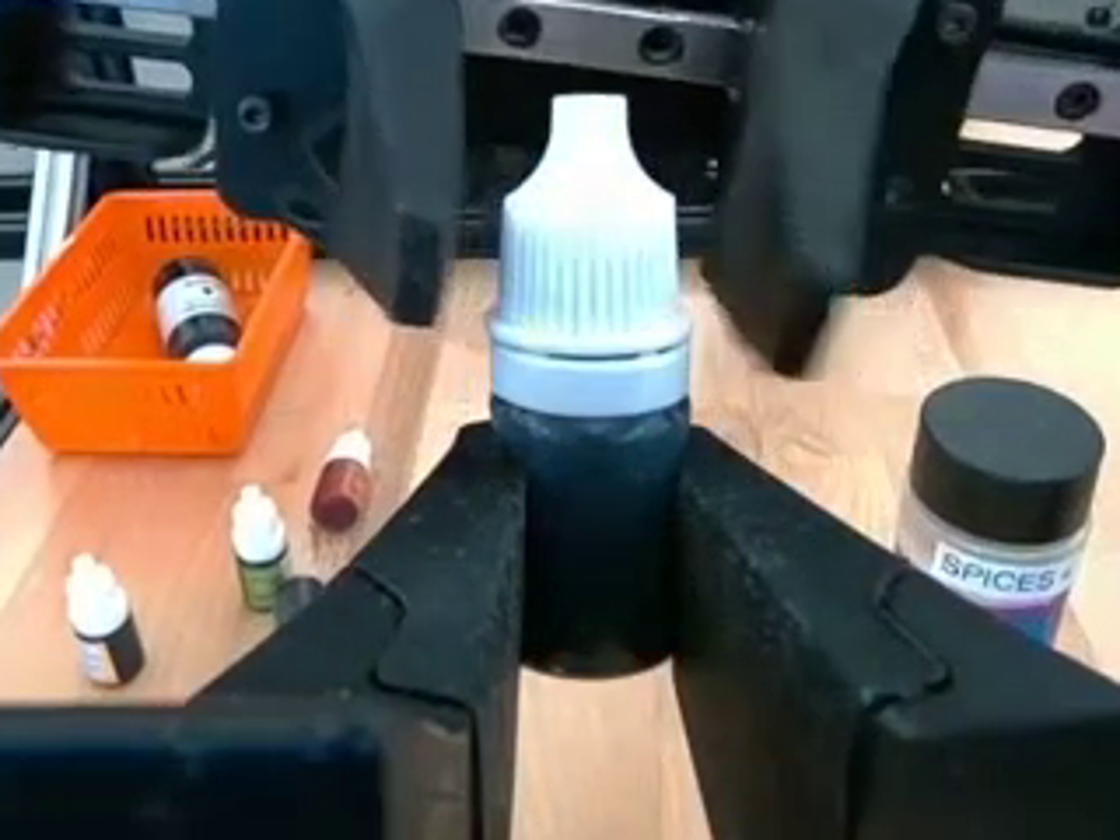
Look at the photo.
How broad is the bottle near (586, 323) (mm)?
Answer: 16 mm
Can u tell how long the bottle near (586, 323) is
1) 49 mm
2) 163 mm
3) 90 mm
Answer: 1
